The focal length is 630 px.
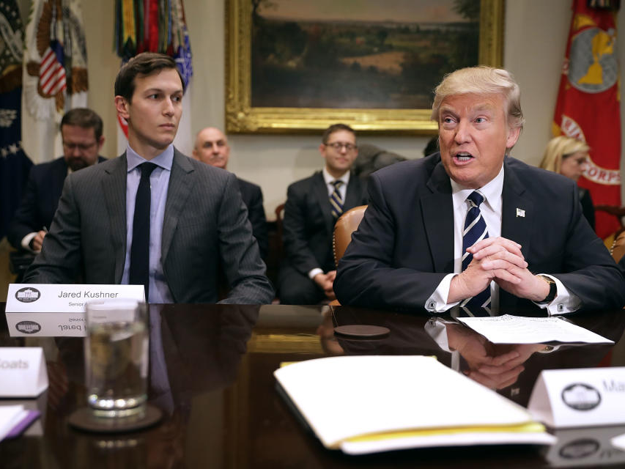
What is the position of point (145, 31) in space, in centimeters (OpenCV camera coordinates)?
(-121, -147, 459)

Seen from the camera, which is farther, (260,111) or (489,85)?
(260,111)

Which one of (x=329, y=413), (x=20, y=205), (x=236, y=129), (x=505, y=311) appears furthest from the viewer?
(x=236, y=129)

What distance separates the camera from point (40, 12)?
479 centimetres

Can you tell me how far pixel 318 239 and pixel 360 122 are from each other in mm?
1332

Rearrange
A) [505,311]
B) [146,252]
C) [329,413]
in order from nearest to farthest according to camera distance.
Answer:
[329,413], [505,311], [146,252]

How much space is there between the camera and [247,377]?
104 cm

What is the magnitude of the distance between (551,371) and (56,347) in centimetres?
89

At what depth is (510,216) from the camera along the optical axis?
1990 mm

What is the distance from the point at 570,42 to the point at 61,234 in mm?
4626

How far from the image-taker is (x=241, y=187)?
182 inches

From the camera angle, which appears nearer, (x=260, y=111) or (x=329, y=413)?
(x=329, y=413)

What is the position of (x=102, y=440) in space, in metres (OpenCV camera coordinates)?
(-0.26, 0.25, 0.77)

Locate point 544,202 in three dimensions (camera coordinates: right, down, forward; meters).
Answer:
(0.75, -0.10, 2.03)

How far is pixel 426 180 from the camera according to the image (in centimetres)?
211

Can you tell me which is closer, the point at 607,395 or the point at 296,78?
the point at 607,395

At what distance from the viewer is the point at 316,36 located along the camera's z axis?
5.40m

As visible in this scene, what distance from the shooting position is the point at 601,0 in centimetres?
514

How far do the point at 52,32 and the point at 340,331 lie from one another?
436cm

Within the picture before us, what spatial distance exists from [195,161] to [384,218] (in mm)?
858

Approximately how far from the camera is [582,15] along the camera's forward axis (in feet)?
17.2

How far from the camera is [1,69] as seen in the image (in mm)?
4868

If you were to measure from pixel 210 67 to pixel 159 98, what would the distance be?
3.08 meters
